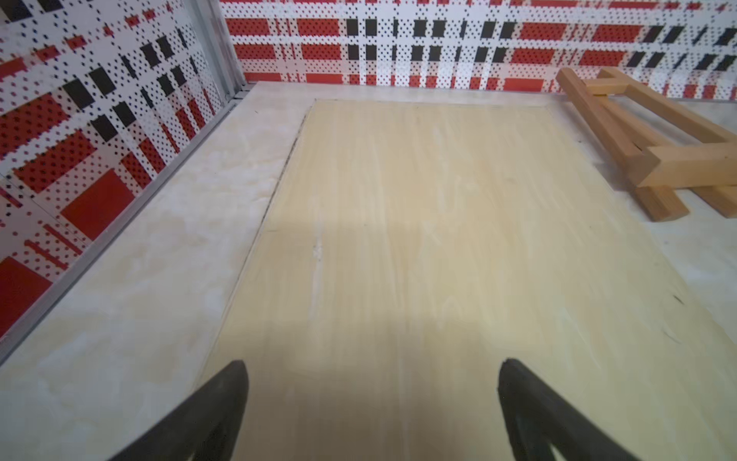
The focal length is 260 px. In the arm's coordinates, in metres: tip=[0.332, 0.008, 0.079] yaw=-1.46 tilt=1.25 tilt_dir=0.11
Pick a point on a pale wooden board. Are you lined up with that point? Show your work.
Pale wooden board: pixel (449, 248)
Where the gripper would land, going straight down: (373, 410)
Gap right in the picture ≈ 0.057 m
Gap up in the picture ≈ 0.096 m
Picture right, in the arm's axes = (cos(yaw), sin(yaw)) = (cos(-1.46), sin(-1.46)) = (0.111, -0.994)
Picture up, in the arm's axes = (-sin(yaw), cos(yaw)) = (0.994, 0.111)
Move = gap right · picture right + gap up · picture up = 0.057 · (0.111, -0.994) + 0.096 · (0.994, 0.111) = (0.102, -0.046) m
Target = tip + move = (0.332, 0.008) + (0.102, -0.046) = (0.434, -0.038) m
Distance to move = √(0.102² + (-0.046)²) = 0.112 m
Lined up (within 0.02 m)? 0.112 ≥ 0.02, so no
